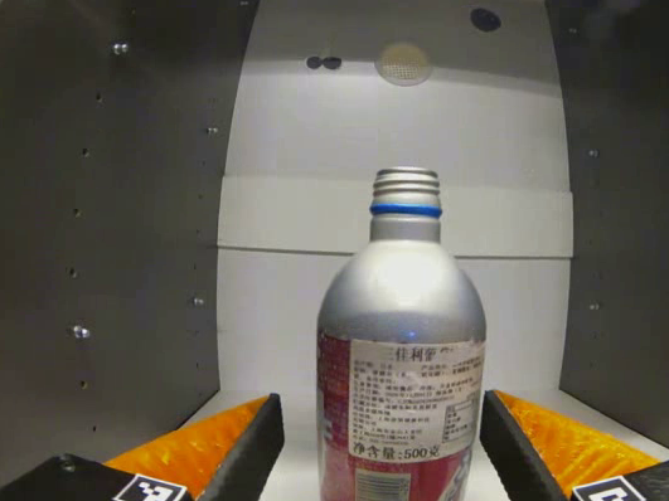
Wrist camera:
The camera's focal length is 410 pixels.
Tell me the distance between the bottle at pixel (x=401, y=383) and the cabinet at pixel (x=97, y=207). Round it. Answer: 17 centimetres.
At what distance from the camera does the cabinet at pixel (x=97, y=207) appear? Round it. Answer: 18 centimetres.
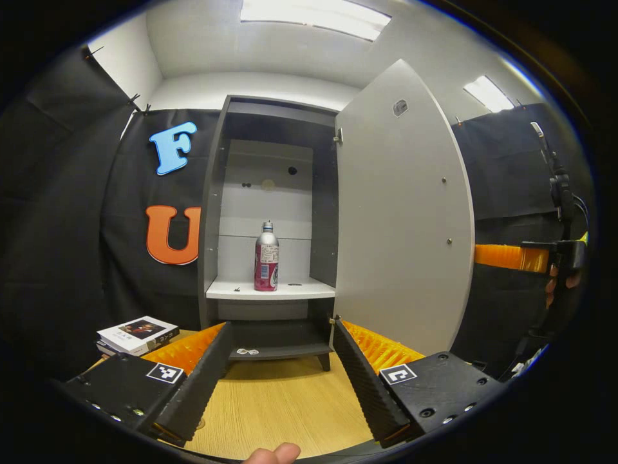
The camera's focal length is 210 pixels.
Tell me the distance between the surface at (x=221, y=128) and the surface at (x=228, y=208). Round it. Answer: 34 centimetres.
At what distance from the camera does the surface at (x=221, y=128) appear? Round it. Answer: 43 centimetres.
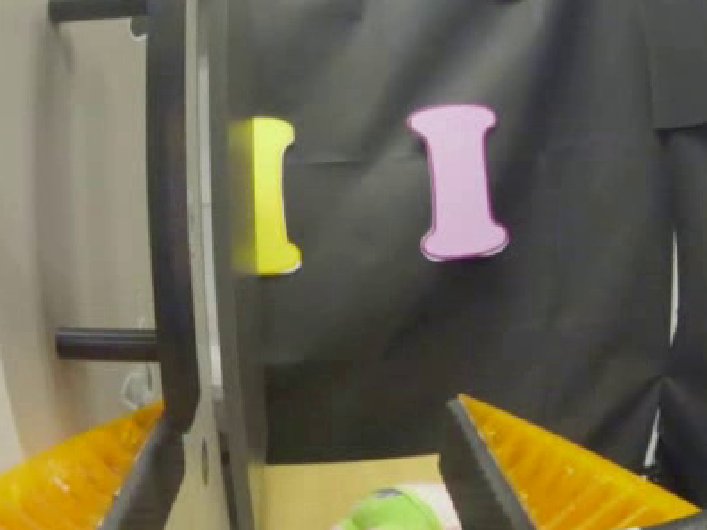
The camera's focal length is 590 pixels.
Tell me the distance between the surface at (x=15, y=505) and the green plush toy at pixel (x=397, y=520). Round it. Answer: 51 centimetres.
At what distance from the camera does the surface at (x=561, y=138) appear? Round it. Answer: 86 centimetres.
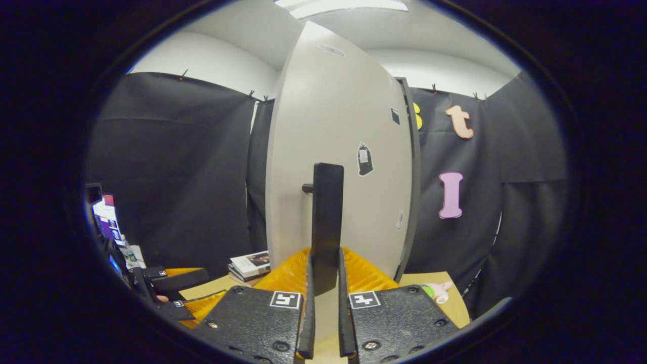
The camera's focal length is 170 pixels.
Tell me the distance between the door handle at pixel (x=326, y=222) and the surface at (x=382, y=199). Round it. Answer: 14 centimetres.
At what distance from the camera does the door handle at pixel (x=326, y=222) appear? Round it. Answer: 12 centimetres.
